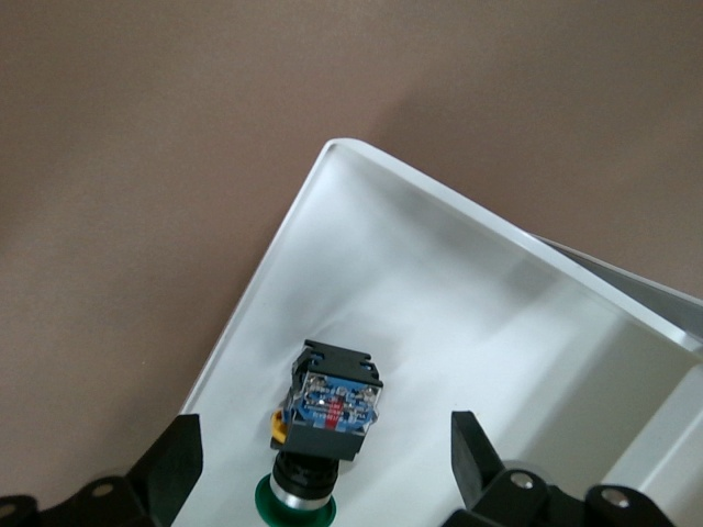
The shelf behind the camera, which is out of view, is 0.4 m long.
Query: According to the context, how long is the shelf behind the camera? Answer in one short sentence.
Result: The shelf is 0.4 m long.
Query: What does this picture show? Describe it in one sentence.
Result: A push-button switch with a green end and an exposed blue circuit section lies in a white tray on a brown surface, between two black gripper fingers.
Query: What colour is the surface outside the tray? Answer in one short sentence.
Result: The surface is brown.
Query: What's the range from the camera to the surface at (420, 384)?
Result: ~0.240 m
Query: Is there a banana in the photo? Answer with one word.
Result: No
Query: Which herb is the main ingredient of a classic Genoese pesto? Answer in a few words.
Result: Fresh basil
Query: Which has the larger distance to the camera, the green-capped button @ (326, 423) or the surface at (479, 199)?
Result: the surface at (479, 199)
